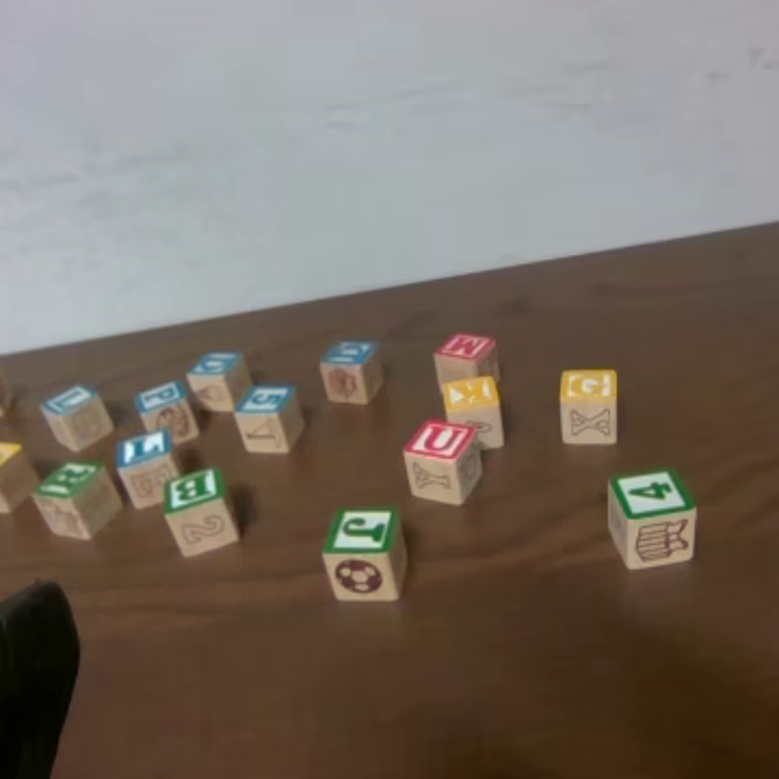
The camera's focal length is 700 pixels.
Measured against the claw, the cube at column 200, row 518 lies left.
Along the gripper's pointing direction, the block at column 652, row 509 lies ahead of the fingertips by 7.2 in.
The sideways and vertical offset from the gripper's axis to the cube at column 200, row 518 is 4.4 in left and 5.4 in down.
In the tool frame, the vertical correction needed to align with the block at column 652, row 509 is 4.1 in down.
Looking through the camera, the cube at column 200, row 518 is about 14.0 in away.
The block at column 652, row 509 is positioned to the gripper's right.
